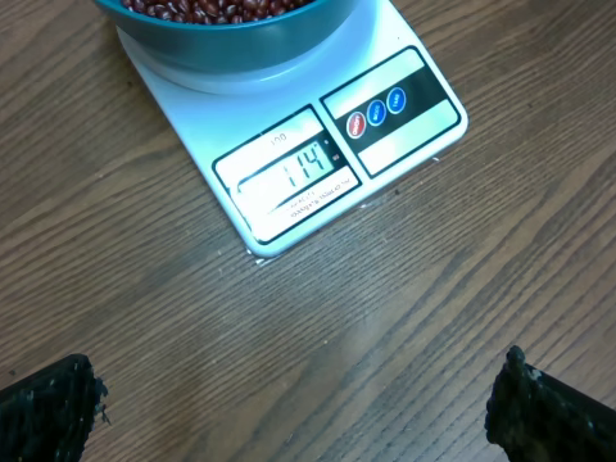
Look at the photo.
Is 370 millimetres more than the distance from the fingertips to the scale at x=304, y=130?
Yes
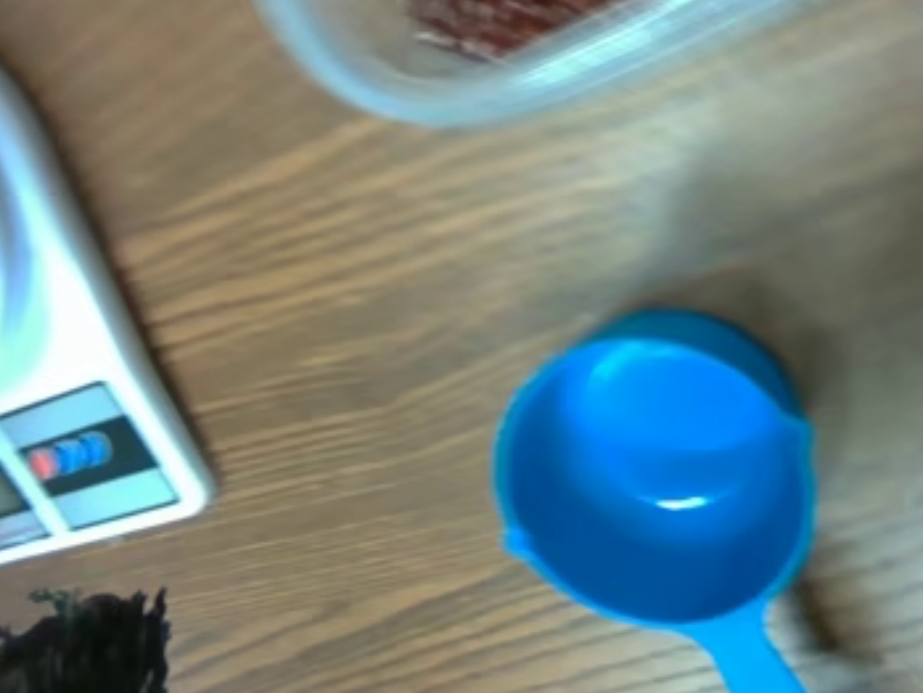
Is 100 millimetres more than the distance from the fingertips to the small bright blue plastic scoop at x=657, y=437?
No
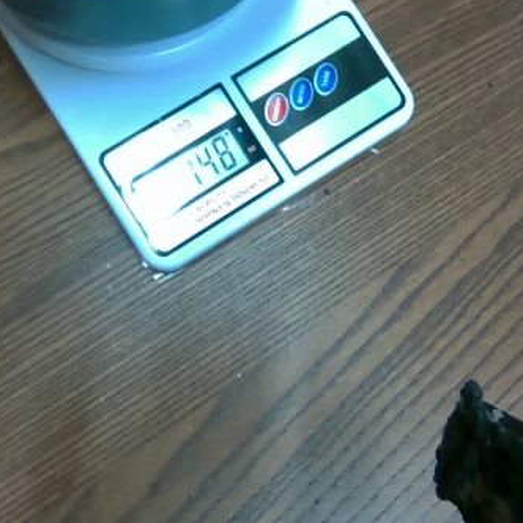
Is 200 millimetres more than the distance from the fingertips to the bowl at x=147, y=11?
Yes
